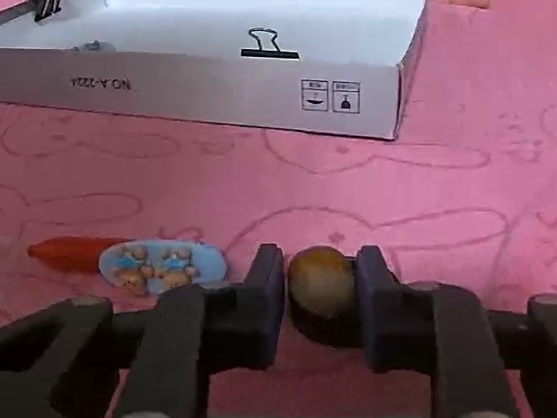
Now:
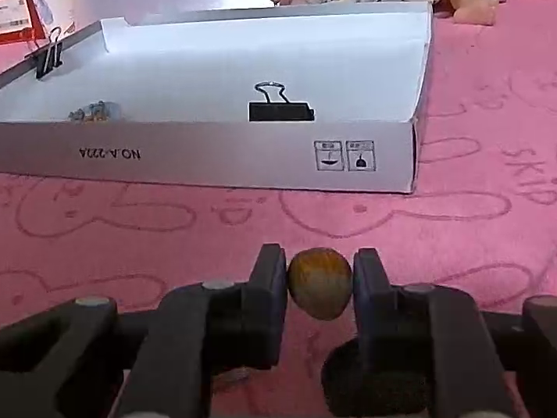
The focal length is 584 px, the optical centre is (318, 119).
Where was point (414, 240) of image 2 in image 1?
[393, 183]
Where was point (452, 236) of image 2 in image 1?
[431, 180]
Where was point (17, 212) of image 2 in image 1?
[3, 135]
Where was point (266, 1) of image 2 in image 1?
out of view
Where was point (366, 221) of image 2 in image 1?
[347, 161]
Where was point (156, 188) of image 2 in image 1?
[143, 121]
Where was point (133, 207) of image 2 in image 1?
[119, 135]
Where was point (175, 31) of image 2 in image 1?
out of view
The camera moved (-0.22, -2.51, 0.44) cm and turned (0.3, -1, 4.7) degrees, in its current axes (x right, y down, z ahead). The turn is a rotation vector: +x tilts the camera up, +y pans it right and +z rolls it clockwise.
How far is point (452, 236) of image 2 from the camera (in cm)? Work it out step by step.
In image 1: (431, 180)
Lens distortion: small
Corrected for the turn = (431, 180) rotated by (-0.3, 1, -4.7) degrees = (446, 173)
Parallax in y = 173 - 236 = -63 px
Pixels from centre = 173 - 119 = 54 px
Depth = (focal length * move down - pixels from centre * move ahead) / parallax = (584 * (-2.51) - 54 * 0.44) / (-63) = (-1465.84 - 23.76) / (-63) = -1489.6 / (-63) = 23.6 cm
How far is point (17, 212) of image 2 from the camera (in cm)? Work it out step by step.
In image 1: (3, 135)
Lens distortion: too large to triangulate
Depth ~ 27.2 cm
